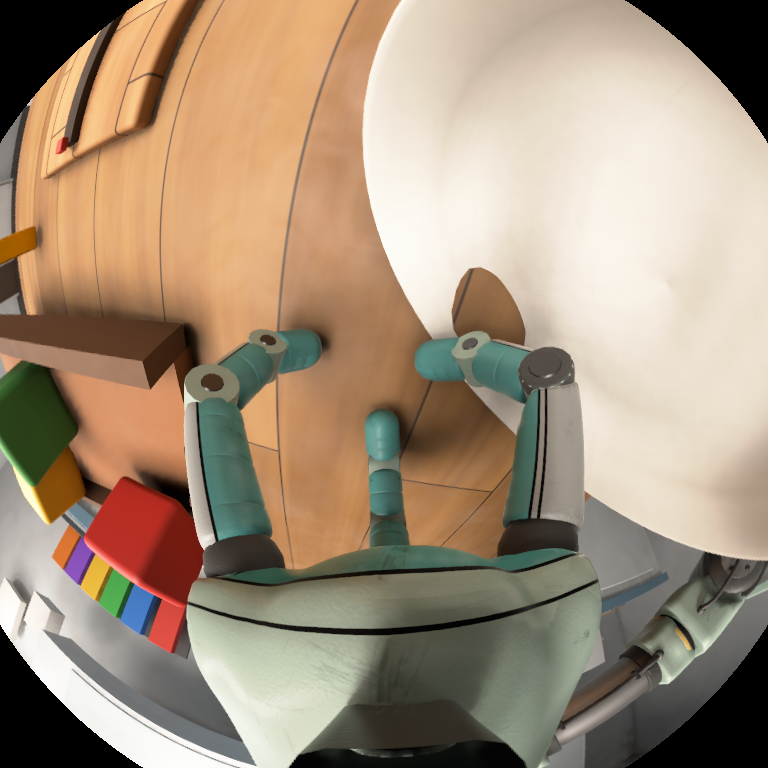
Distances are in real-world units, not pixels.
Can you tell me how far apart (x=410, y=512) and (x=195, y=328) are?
0.669ft

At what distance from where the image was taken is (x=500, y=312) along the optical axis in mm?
113

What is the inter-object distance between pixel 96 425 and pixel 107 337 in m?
0.117

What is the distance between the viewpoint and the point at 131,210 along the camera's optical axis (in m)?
0.085

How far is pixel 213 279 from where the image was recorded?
111 millimetres

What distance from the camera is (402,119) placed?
43mm

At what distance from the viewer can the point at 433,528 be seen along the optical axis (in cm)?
22.2

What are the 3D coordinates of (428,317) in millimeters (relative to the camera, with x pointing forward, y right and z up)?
(115, 19, 29)

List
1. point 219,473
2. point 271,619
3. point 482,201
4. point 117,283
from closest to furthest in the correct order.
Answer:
point 271,619 → point 219,473 → point 482,201 → point 117,283

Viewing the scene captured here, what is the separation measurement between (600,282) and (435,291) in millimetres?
67

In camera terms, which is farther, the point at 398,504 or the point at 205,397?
the point at 398,504

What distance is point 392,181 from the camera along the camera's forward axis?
0.211 ft

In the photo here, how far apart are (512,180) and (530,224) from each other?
0.69 inches

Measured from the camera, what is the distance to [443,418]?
149mm

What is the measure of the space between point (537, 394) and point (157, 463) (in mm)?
255

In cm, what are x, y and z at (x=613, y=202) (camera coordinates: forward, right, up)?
(4.5, 6.5, 5.2)

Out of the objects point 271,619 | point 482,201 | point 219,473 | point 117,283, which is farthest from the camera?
point 117,283

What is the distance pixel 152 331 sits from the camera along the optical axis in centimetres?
10.7

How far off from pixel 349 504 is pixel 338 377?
0.121 meters

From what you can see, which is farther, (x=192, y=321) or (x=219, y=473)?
(x=192, y=321)

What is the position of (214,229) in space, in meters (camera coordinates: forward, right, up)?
(0.097, -0.080, 0.073)

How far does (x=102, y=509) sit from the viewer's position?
11.9cm
